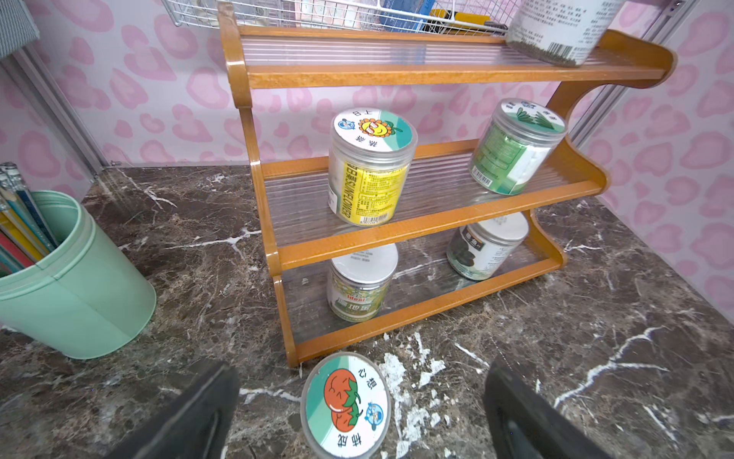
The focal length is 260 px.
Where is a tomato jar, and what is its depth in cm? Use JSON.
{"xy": [345, 399], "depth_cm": 23.5}
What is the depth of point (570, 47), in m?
0.25
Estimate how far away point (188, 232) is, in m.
0.43
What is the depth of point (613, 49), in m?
0.34
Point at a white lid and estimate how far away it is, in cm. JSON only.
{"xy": [368, 266], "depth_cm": 29.2}
